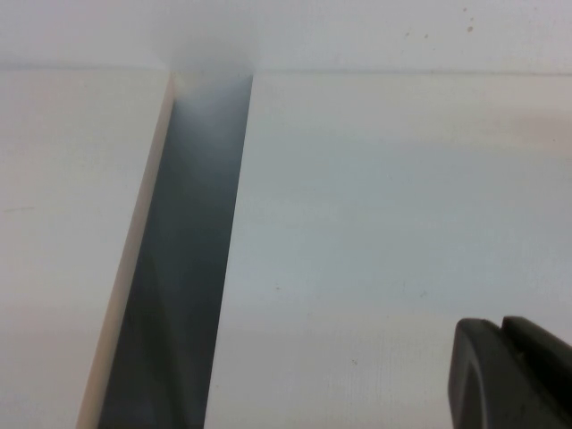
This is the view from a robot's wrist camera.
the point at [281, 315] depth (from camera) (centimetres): 36.8
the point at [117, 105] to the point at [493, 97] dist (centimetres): 38.1
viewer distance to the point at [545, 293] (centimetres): 37.1
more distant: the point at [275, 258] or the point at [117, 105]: point at [117, 105]
